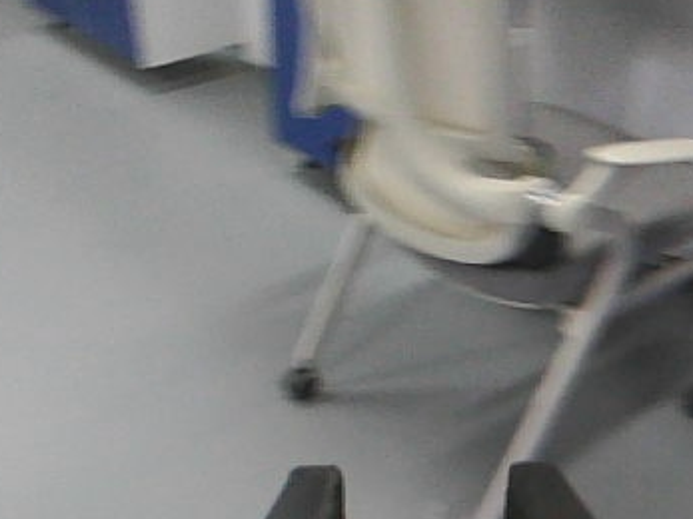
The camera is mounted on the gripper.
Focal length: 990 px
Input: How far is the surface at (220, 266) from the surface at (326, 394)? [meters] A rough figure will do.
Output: about 0.5 metres
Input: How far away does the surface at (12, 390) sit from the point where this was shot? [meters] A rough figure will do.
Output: about 1.7 metres
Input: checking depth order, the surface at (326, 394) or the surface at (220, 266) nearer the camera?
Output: the surface at (326, 394)
